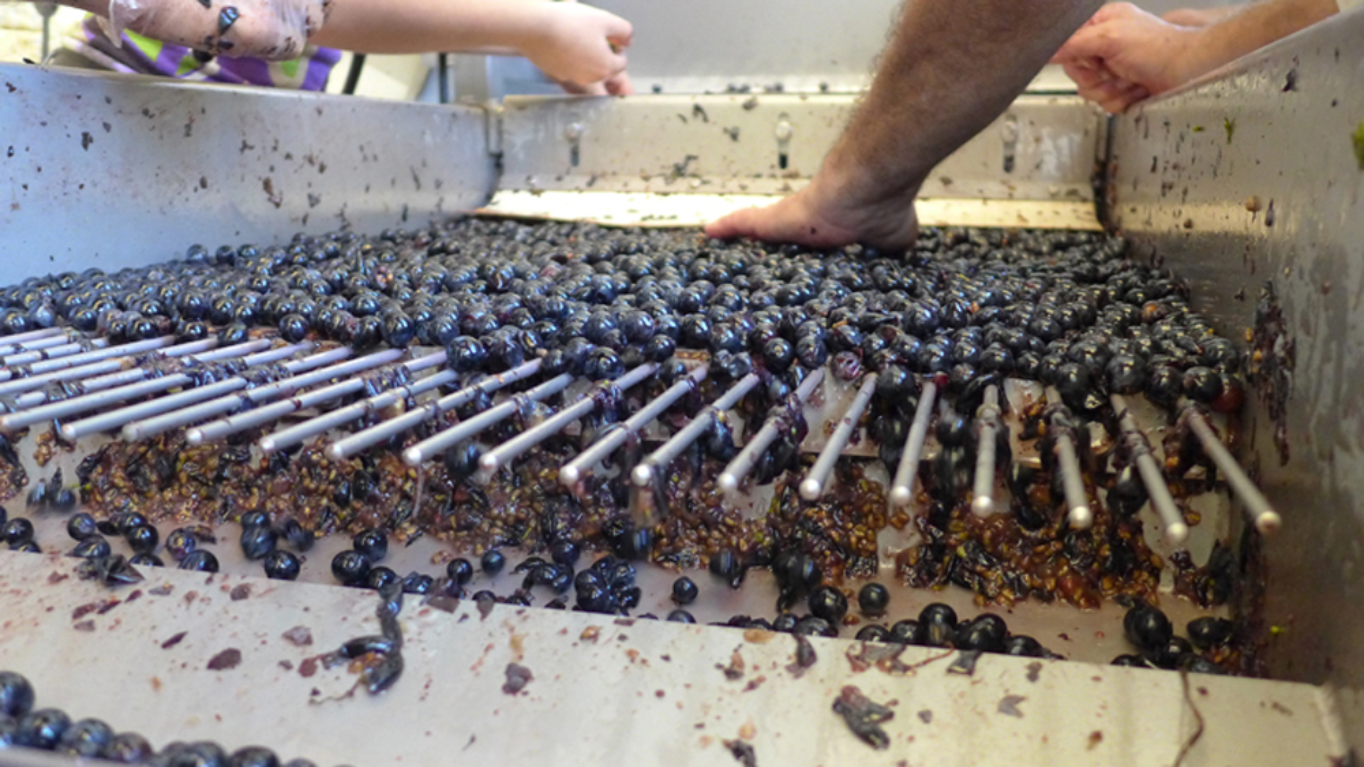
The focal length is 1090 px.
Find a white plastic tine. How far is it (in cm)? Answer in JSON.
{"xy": [158, 401], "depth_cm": 51.8}
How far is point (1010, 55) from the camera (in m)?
0.669
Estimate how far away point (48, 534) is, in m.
0.635
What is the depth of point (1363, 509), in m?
0.431
